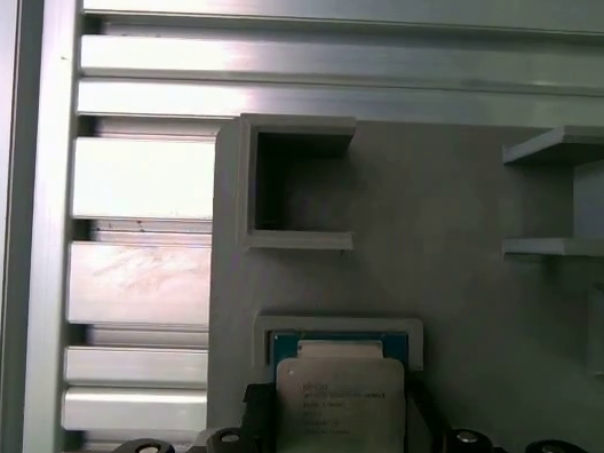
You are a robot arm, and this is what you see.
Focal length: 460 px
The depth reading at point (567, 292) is 16.8 centimeters.
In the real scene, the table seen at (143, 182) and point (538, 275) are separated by 15.4 centimeters, point to point.
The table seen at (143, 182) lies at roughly 17.5 centimeters from the camera.
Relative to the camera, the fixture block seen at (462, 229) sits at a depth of 16.8 centimeters.
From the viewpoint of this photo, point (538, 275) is 16.8 centimeters away.
